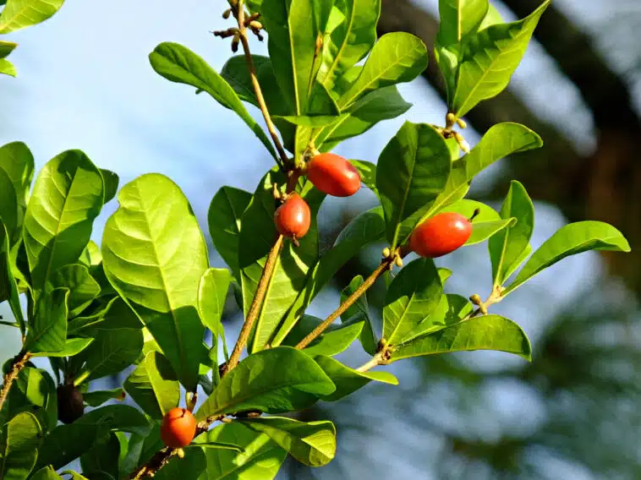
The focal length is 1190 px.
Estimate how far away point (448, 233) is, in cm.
41.5
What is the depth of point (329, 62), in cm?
44.7
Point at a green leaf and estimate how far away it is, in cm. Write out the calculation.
Pixel: (160, 266)
Opposite edges: (139, 177), (189, 388)
Apparent size = √((189 - 139)² + (388 - 177)²) = 217 px
True size ≈ 7.7 cm
Depth = focal length × true size / apparent size = 1190 × 7.7 / 217 = 42.2 cm
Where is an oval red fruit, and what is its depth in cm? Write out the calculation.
Pixel: (441, 235)
Opposite edges: (409, 247), (470, 223)
Apparent size = √((470 - 409)² + (247 - 223)²) = 66 px
True size ≈ 2.3 cm
Depth = focal length × true size / apparent size = 1190 × 2.3 / 66 = 41.5 cm
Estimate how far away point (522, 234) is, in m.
0.493
